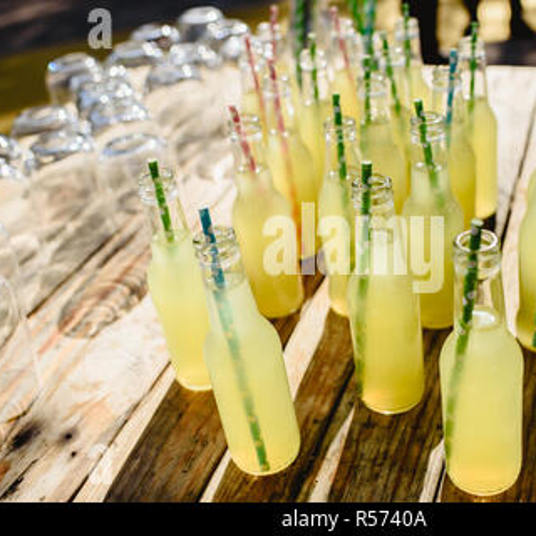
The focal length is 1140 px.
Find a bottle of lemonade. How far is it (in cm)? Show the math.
Location: (481, 374)
Edge pixels: (478, 223), (484, 494)
Size in the image = sqrt((484 - 478)^2 + (494 - 223)^2) = 271 px
Physical size ≈ 17.6 cm
Distance from the camera = focal length * physical size / size in the image = 1140 * 17.6 / 271 = 74.0 cm
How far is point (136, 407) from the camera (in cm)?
87.6
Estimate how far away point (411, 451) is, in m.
0.81
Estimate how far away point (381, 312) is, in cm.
81.4
